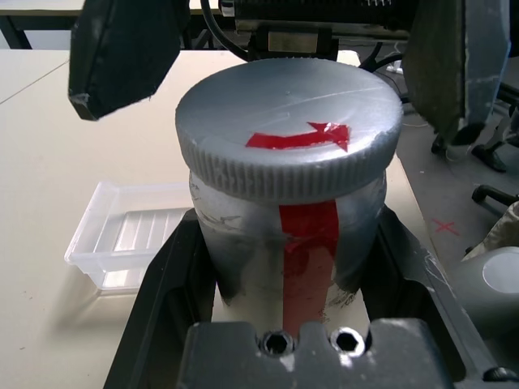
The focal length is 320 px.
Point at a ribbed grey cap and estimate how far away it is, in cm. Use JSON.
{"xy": [289, 138], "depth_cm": 7.1}
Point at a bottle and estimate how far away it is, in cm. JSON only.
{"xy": [288, 244], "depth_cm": 7.9}
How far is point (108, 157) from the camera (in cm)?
37.3
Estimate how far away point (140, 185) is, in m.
0.336
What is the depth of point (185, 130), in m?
0.076
